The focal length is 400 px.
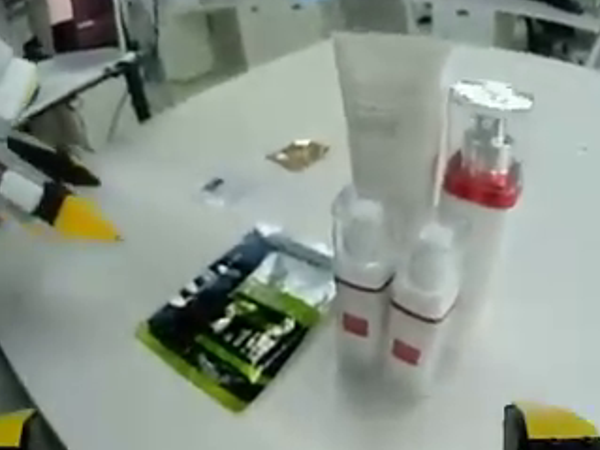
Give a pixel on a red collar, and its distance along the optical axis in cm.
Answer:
(484,192), 17.0 cm

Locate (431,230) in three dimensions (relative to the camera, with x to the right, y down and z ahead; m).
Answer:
(0.056, 0.002, 0.163)

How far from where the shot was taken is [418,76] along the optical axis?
0.562 feet

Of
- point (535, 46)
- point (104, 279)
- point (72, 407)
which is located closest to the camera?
point (72, 407)

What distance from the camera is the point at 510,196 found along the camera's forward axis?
166 mm

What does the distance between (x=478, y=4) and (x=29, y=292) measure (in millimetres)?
2471

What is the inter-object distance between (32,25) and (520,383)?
510.0 cm

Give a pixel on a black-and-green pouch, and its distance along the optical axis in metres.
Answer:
[241, 315], 0.288 metres

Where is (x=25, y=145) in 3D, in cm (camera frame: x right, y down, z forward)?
(-24.8, -7.5, 29.6)

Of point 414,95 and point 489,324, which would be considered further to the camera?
point 489,324

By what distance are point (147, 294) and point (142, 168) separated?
26.8 cm

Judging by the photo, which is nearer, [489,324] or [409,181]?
[409,181]

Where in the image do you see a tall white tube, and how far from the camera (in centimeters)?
(394, 121), 18.9 centimeters

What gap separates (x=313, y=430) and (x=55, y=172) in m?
0.315

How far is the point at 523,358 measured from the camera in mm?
229

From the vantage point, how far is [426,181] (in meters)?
0.197

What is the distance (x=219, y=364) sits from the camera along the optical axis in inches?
10.04

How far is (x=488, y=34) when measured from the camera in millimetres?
1946

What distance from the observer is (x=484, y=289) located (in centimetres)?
19.8

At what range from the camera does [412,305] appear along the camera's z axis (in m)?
0.172
